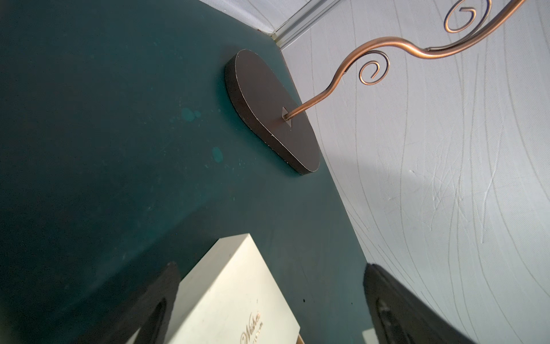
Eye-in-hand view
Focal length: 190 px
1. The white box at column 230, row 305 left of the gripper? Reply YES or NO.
YES
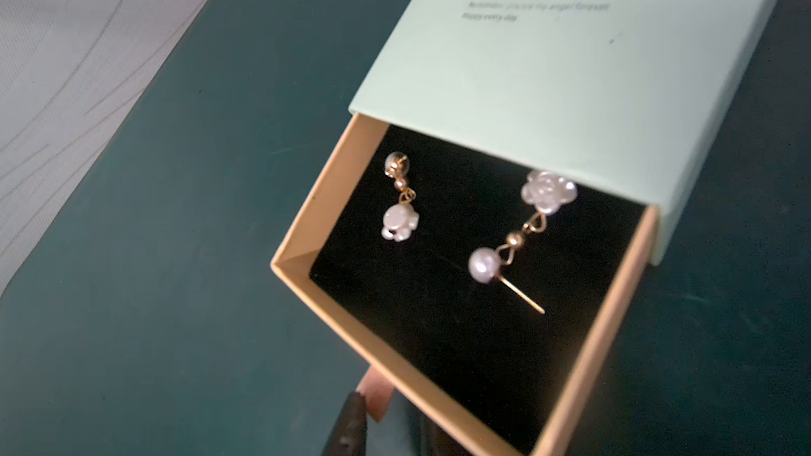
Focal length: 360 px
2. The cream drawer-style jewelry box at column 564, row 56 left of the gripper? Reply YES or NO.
NO
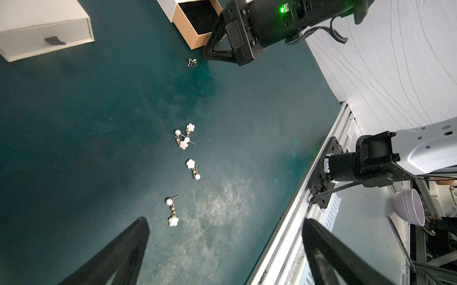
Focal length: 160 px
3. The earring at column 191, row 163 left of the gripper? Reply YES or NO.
YES
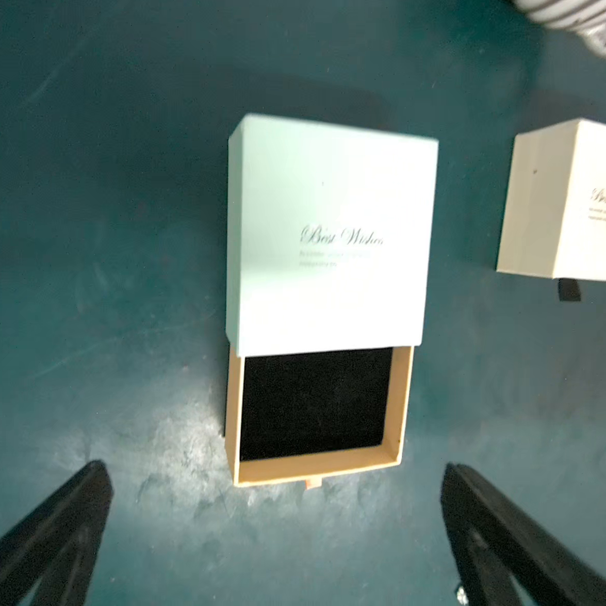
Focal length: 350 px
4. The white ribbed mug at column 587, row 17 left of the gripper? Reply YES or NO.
NO
